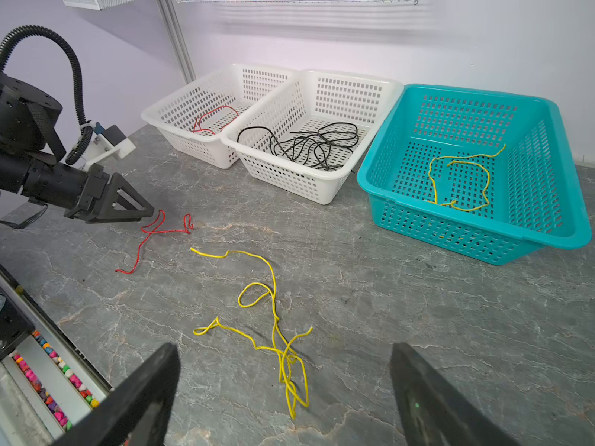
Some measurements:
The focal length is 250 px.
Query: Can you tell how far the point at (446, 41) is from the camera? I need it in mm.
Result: Estimated at 519 millimeters.
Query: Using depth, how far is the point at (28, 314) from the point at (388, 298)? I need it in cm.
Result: They're about 56.8 centimeters apart.
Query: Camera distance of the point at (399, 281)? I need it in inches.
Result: The depth is 15.2 inches.
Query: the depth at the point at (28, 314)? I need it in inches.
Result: 15.2 inches or so.
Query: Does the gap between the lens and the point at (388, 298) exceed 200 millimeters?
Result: yes
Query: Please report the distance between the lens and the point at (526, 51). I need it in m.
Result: About 0.477 meters from the camera.
